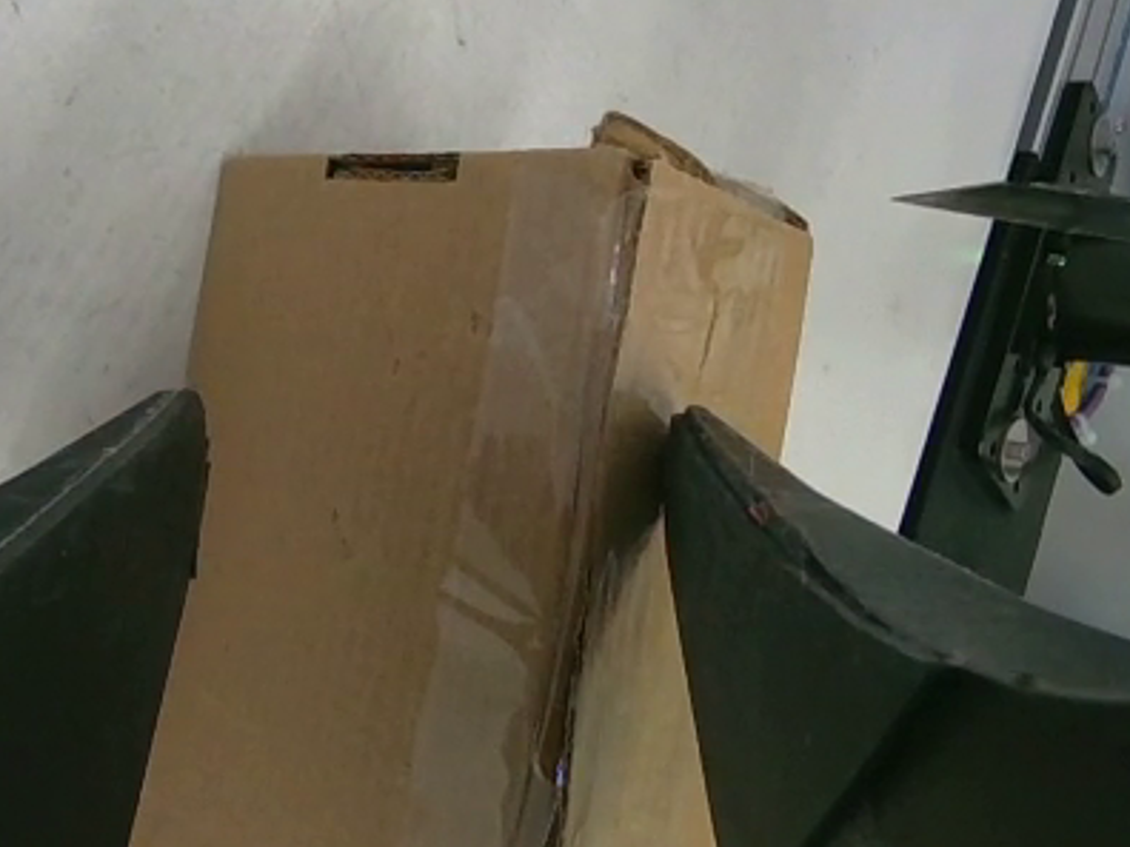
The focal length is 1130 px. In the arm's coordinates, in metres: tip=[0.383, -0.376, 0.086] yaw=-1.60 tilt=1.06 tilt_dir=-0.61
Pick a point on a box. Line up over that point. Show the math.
Box: at (415, 543)
Going straight down, the gripper lands at: (277, 395)
Error right in the image ≈ 0.003 m
Error up in the image ≈ -0.018 m
Image right, in the arm's axes = (cos(yaw), sin(yaw)) = (cos(-1.60), sin(-1.60)) = (-0.029, -1.000)
Image up, in the arm's axes = (-sin(yaw), cos(yaw)) = (1.000, -0.029)
Move = error right · image right + error up · image up = 0.003 · (-0.029, -1.000) + (-0.018) · (1.000, -0.029) = (-0.018, -0.002) m
Target = tip + move = (0.383, -0.376) + (-0.018, -0.002) = (0.365, -0.378) m
Length of the move = √((-0.018)² + (-0.002)²) = 0.018 m
Already lined up (within 0.02 m)? 0.018 < 0.02, so yes
